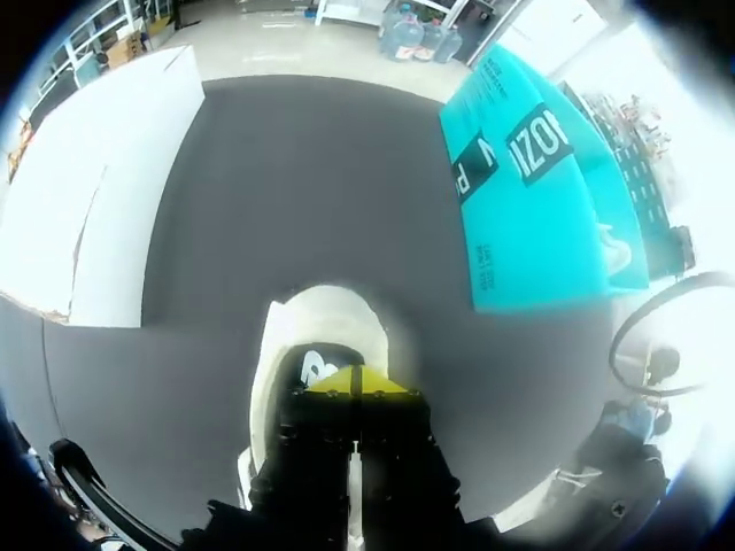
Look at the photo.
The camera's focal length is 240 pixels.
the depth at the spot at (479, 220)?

In this image, the depth of the spot at (479, 220) is roughly 229 mm.

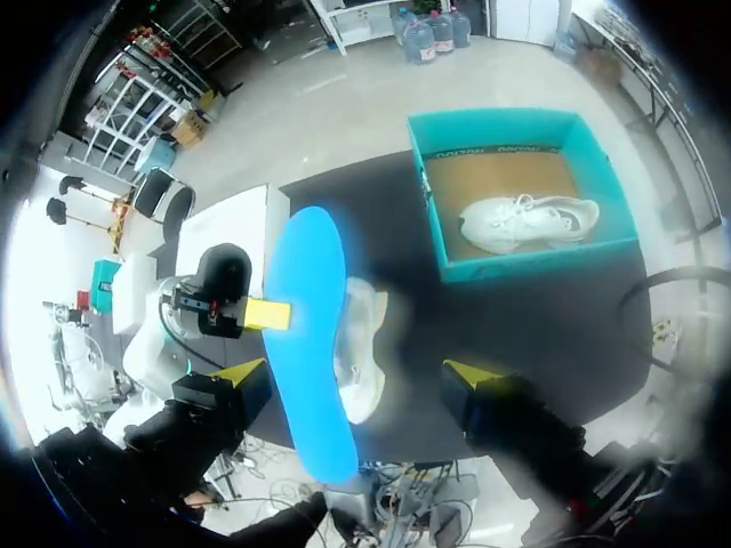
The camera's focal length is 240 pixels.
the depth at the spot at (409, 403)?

In this image, the depth of the spot at (409, 403) is roughly 432 mm.

